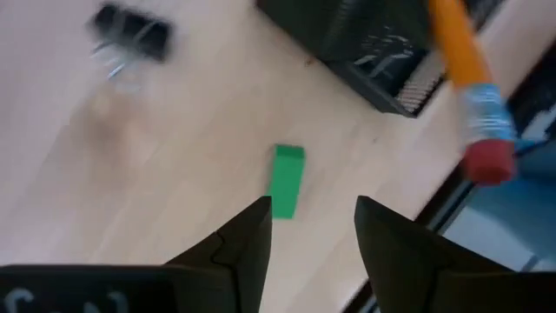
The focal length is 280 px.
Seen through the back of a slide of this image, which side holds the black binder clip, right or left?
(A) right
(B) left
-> A
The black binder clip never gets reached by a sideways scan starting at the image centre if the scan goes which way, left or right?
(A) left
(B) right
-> B
